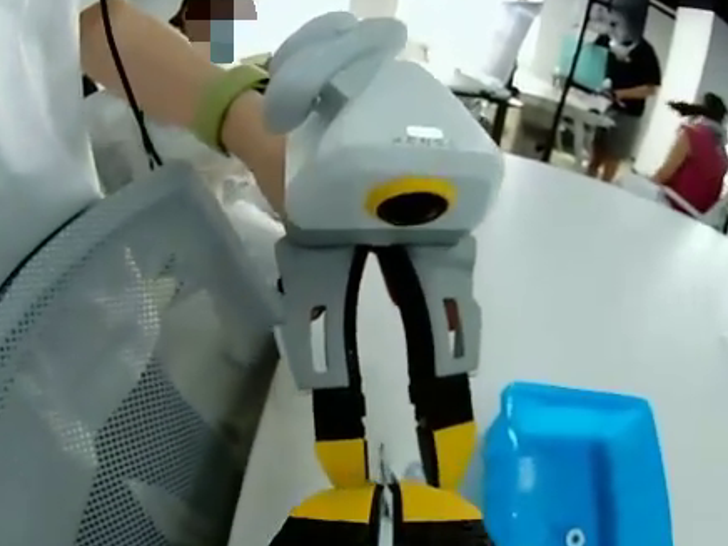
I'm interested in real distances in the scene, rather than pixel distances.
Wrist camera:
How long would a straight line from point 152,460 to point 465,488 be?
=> Straight line: 0.202m.
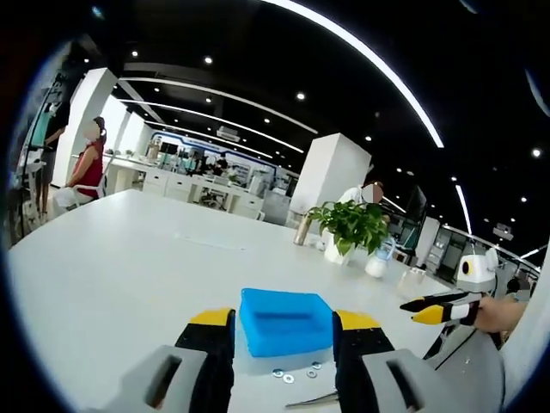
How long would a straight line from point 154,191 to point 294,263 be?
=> Straight line: 2.476m.
